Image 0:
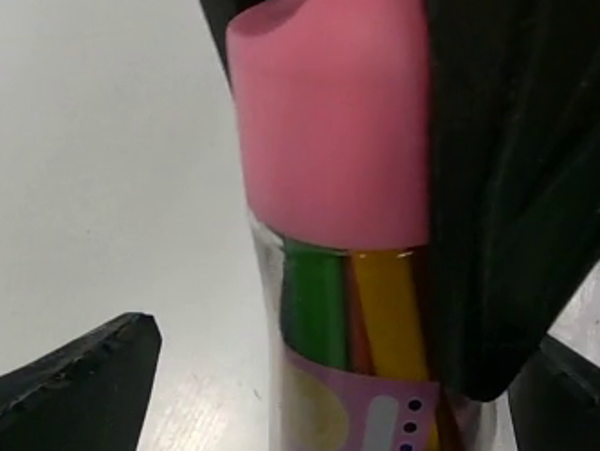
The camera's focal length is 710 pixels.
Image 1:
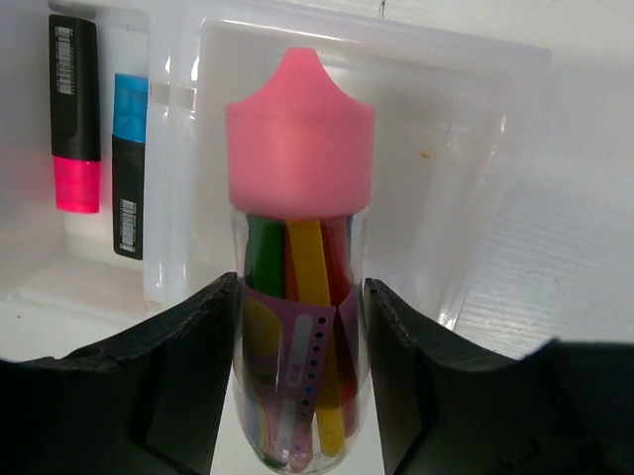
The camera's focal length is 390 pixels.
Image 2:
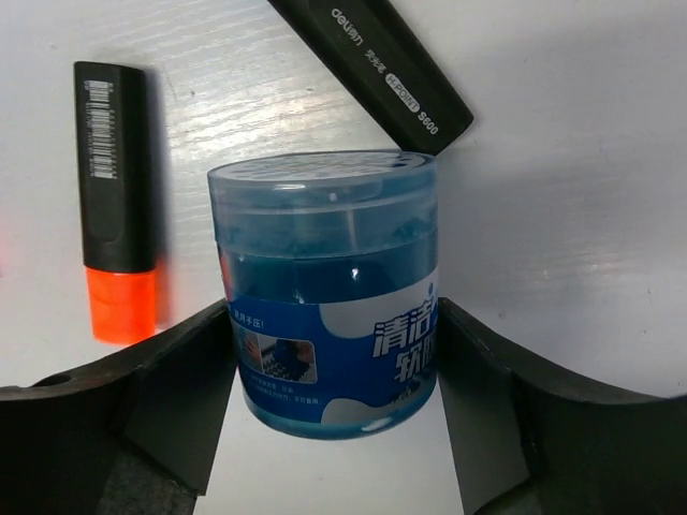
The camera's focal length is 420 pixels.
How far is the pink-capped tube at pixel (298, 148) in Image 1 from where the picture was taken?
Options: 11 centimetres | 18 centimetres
11 centimetres
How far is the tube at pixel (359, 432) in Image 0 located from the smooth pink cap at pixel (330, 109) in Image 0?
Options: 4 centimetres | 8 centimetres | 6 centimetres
6 centimetres
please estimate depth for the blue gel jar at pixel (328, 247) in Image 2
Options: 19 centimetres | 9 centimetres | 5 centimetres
9 centimetres
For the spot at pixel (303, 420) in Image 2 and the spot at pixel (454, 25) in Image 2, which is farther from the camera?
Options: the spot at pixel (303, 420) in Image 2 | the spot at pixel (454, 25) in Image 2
the spot at pixel (454, 25) in Image 2
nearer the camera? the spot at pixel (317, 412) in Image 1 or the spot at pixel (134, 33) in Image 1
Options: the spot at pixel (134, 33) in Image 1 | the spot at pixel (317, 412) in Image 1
the spot at pixel (317, 412) in Image 1
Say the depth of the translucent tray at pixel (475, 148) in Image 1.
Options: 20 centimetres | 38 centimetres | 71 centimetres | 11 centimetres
20 centimetres
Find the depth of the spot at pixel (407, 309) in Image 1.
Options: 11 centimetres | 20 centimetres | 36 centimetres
11 centimetres
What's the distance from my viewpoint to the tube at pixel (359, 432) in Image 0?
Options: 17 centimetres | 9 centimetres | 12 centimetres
12 centimetres
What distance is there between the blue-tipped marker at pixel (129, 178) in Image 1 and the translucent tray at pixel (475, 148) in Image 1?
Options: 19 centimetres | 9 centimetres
19 centimetres
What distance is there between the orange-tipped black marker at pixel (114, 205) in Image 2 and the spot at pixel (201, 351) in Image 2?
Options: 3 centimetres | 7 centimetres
7 centimetres
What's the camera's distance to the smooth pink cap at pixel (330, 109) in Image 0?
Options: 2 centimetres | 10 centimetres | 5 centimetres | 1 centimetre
10 centimetres
